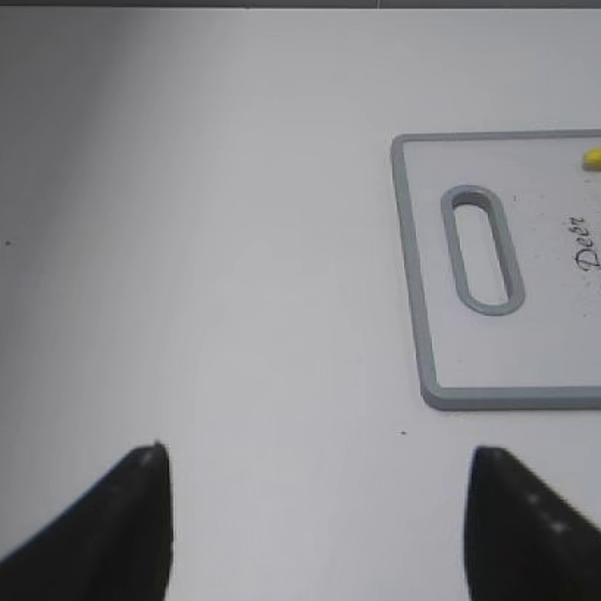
How far must the fingertips go to be at the board @ (432, 274)? 33.3 cm
